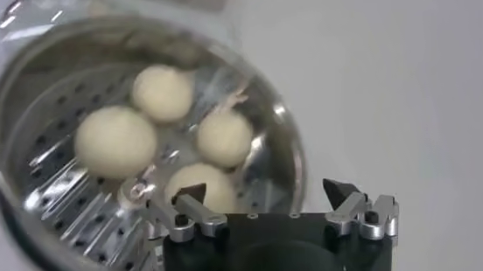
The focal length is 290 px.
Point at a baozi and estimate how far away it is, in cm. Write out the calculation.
Pixel: (115, 140)
Endpoints: (115, 106), (115, 178)
Apparent span = 178 - 106 = 72 px
True span ≈ 7.1 cm
Distance = focal length × true span / apparent span = 290 × 7.1 / 72 = 28.6 cm
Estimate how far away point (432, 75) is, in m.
0.424
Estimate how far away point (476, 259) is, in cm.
37.7
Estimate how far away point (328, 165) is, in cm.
56.9
